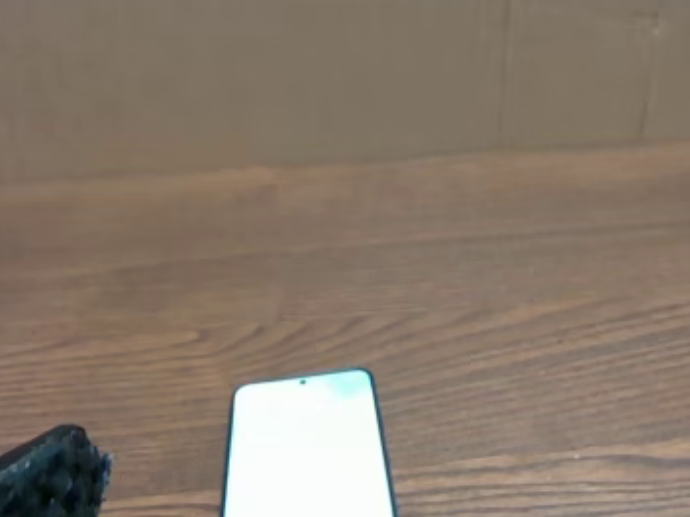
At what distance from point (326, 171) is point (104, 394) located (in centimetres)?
30.9

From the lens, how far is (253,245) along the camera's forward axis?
1.644ft

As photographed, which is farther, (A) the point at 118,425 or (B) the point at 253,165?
(B) the point at 253,165

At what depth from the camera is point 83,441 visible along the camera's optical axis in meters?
0.098

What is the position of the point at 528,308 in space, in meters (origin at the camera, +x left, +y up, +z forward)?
(-0.120, -0.033, 0.406)

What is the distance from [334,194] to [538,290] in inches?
8.58

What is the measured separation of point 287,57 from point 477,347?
13.37 inches

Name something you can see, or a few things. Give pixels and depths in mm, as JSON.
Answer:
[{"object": "brown cardboard wall", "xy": [408, 20], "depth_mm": 565}]

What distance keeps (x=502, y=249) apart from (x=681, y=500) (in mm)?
228

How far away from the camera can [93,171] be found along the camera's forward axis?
25.16 inches

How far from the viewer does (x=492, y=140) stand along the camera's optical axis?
0.620m

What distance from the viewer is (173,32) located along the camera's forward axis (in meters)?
0.573

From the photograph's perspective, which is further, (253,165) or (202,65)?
(253,165)

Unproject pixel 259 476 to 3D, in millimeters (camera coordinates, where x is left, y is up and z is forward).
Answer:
(39, -101, 303)

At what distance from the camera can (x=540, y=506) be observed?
28.3cm

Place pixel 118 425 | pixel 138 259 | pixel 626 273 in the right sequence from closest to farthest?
pixel 118 425, pixel 626 273, pixel 138 259

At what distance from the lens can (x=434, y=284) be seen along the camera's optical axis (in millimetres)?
437

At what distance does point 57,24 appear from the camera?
570 millimetres
